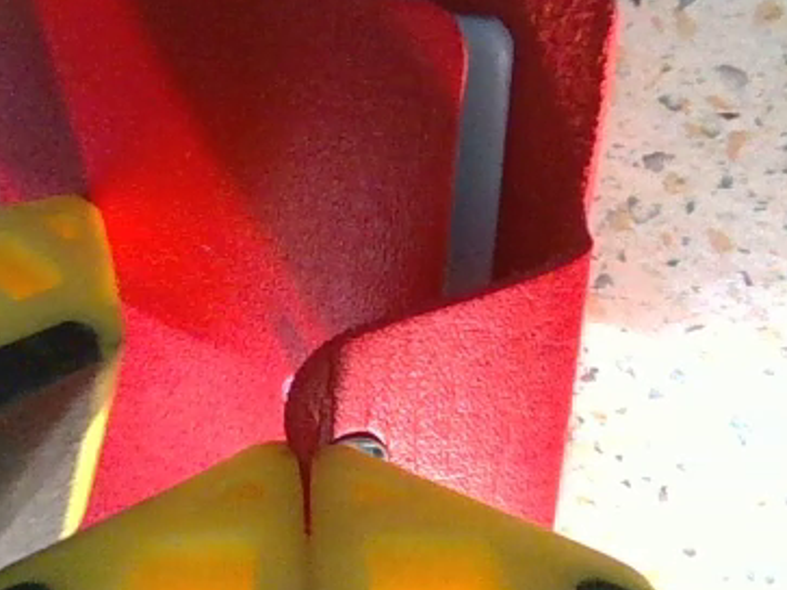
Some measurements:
For the red cover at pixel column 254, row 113, what's the left/right correction for the gripper in millimeters? Positive means right.
-6
How much further along its pointing direction must the tool tip go to reach the level of the red cover in millimeters?
20
Does pointing the jaws straight at the red cover require an upward or a downward shift in the gripper camera image?
up
